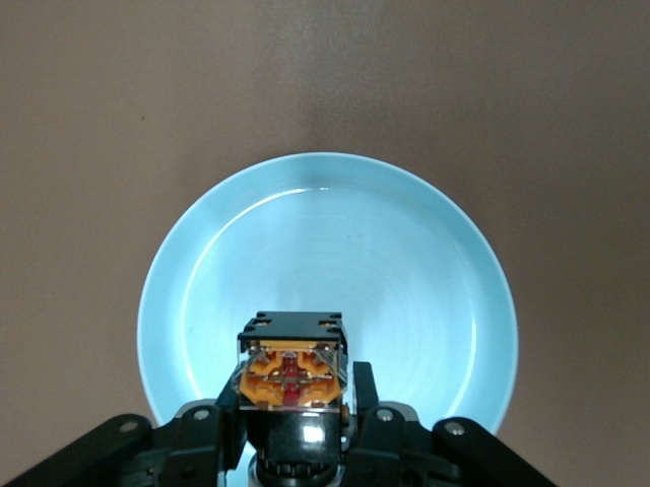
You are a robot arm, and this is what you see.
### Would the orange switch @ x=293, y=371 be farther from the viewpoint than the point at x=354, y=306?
no

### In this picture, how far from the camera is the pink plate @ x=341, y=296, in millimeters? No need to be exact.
There isn't a pink plate in this view.

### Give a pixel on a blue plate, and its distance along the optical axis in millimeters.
x=335, y=244, 203 millimeters

